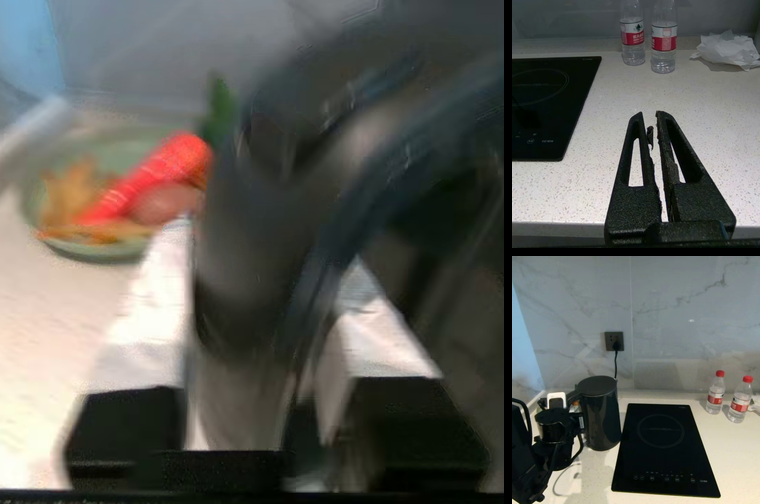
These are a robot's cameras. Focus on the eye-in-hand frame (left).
camera-to-point column 174, row 31 distance: 44.8 cm
sensor-to-green bowl near column 87, row 209 distance: 39.1 cm
nearer of point column 150, row 215 and point column 186, row 57: Point column 150, row 215
farther from camera (point column 101, row 131 vs point column 19, row 453): Point column 101, row 131
